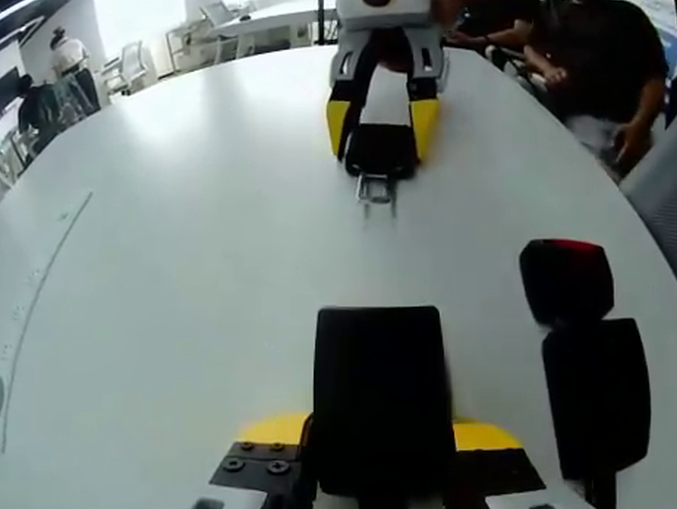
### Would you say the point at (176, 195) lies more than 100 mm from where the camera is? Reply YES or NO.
YES

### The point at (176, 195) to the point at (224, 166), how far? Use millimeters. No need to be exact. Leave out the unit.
50

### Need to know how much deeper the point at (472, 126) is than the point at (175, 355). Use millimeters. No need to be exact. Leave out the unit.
123

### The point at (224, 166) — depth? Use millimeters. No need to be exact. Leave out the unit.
255

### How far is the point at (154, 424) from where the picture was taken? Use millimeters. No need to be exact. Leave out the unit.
123

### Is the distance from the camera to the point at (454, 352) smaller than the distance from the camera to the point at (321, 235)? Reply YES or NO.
YES

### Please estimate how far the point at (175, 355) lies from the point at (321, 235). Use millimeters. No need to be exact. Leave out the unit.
112

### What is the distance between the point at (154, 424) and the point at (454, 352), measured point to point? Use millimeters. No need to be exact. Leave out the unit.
159

